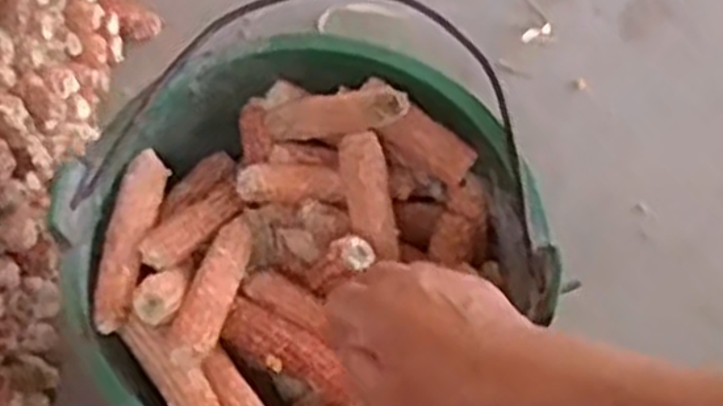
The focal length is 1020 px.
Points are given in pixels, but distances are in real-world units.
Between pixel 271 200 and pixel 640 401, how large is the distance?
329mm

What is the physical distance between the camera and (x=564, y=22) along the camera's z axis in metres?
0.98

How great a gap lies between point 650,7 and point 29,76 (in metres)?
0.58

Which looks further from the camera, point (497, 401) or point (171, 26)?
point (171, 26)

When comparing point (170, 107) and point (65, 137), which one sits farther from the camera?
point (65, 137)

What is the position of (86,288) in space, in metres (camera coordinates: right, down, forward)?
(-0.178, 0.055, 0.656)

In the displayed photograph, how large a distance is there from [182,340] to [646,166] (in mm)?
499

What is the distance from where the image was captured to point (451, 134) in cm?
71.3

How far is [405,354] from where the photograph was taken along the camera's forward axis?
0.50 metres

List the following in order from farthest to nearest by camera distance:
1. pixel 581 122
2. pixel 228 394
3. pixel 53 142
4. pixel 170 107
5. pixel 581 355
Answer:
pixel 581 122 → pixel 53 142 → pixel 170 107 → pixel 228 394 → pixel 581 355

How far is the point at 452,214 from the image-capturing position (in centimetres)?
71.7

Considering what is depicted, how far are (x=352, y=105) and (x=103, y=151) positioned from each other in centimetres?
17.1

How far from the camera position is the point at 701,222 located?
92.1 cm

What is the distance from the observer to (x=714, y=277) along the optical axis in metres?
0.91

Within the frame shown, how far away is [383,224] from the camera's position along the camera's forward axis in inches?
27.23

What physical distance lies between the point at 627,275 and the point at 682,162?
0.12 meters

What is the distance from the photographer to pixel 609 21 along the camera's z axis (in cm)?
98.2

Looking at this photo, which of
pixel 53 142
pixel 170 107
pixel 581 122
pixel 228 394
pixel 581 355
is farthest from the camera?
pixel 581 122

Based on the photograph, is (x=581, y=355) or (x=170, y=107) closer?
(x=581, y=355)

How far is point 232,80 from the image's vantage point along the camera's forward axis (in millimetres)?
731

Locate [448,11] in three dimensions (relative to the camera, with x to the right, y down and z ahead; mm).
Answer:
(85, -187, 995)

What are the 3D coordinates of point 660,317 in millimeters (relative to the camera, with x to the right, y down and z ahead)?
(264, 101, 900)
